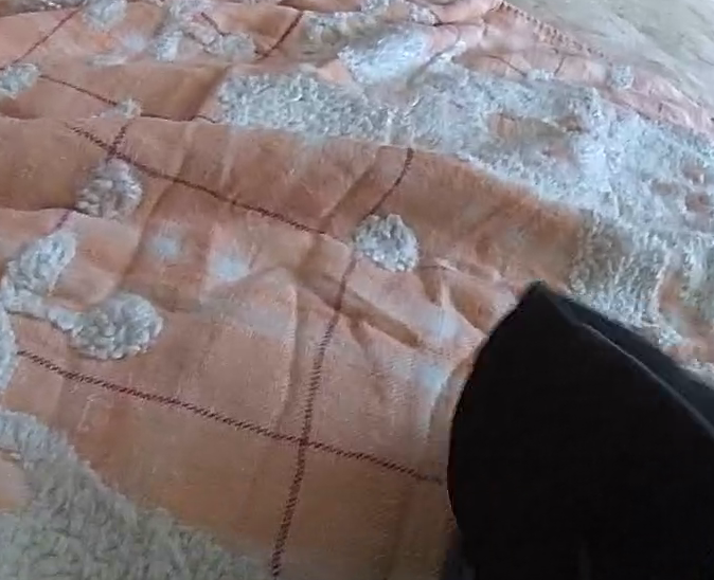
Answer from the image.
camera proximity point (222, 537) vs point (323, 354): Point (222, 537)
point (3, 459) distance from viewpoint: 4 in
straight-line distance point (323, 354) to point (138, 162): 3 in
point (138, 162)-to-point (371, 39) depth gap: 5 in
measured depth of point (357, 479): 5 in
